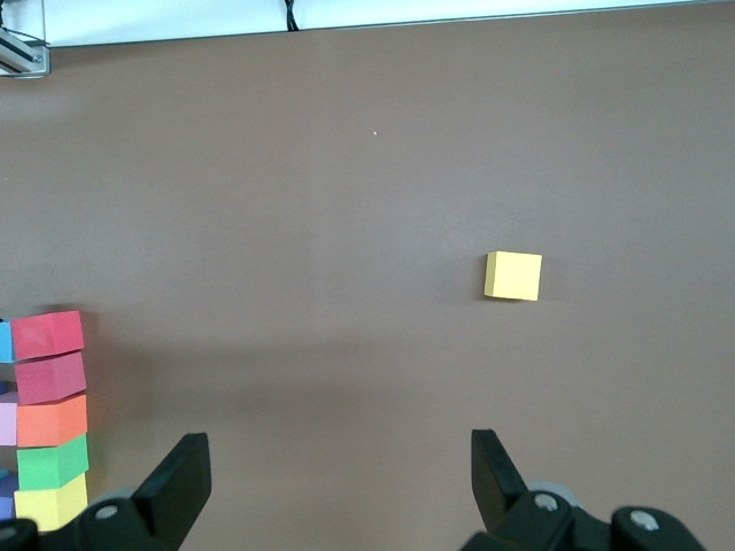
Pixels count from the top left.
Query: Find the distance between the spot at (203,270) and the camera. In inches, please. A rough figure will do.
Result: 27
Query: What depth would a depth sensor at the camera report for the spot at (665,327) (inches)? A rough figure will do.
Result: 25
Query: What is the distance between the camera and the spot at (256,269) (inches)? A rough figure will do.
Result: 27
